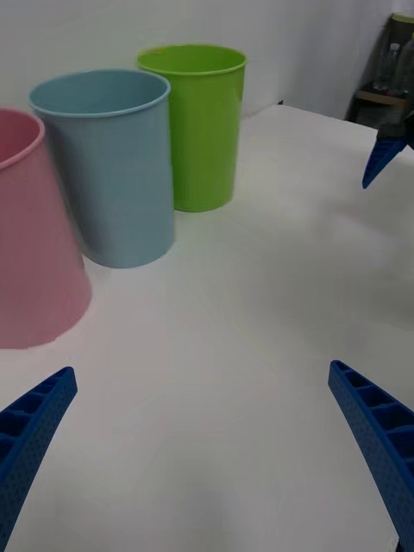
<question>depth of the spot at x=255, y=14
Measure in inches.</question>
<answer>About 28.5 in.</answer>
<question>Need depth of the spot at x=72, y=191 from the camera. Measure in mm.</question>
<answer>The depth is 416 mm.</answer>
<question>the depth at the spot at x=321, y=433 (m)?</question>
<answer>It's about 0.334 m away.</answer>
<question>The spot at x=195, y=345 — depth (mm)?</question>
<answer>Looks like 407 mm.</answer>
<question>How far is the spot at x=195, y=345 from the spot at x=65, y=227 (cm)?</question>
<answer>My estimate is 20.0 cm.</answer>
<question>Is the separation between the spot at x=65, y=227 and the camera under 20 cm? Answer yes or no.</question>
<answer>no</answer>
